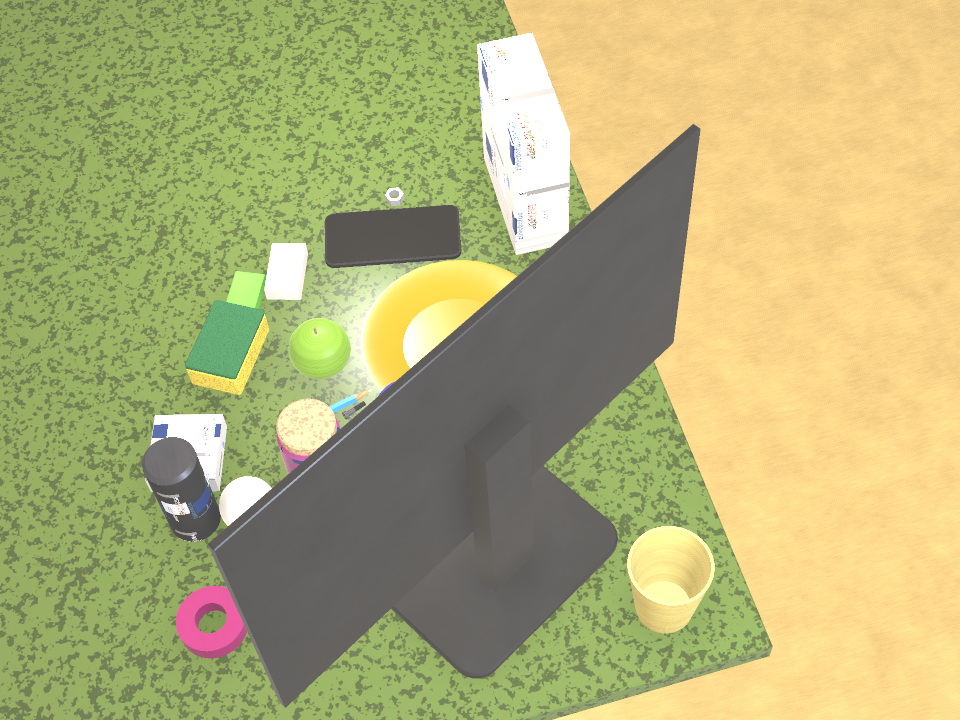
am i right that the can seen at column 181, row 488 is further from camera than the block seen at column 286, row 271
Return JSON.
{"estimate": false}
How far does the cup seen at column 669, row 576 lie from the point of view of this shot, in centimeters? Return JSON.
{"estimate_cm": 147}
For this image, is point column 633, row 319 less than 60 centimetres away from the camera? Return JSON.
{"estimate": false}
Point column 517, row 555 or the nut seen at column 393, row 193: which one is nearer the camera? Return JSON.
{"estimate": "point column 517, row 555"}
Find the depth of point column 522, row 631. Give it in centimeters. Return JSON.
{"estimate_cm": 145}
